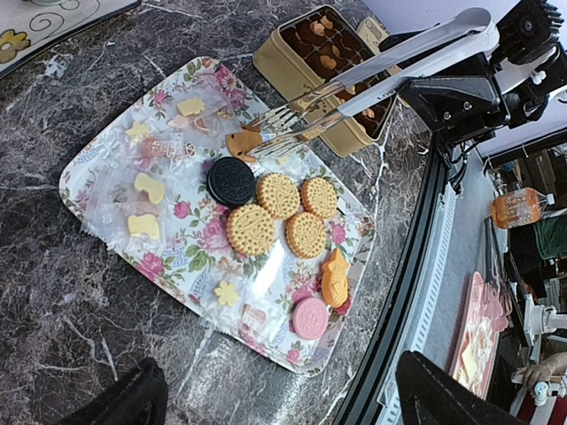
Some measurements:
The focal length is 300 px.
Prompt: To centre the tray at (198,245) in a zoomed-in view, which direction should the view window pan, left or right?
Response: left

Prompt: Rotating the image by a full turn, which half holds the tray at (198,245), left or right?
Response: left

